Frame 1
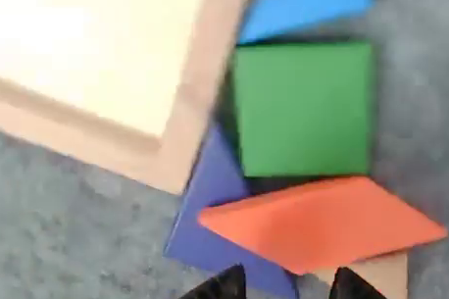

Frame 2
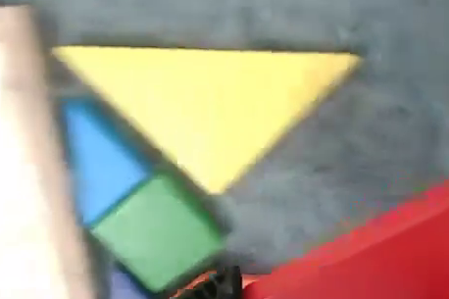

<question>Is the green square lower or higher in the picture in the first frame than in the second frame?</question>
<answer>higher</answer>
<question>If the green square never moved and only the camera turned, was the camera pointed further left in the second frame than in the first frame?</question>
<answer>no</answer>
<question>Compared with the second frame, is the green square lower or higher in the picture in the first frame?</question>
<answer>higher</answer>
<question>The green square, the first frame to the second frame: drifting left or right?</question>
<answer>left</answer>
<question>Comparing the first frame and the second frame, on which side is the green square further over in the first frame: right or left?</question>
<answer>right</answer>
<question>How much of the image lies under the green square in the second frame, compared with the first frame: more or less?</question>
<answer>less</answer>
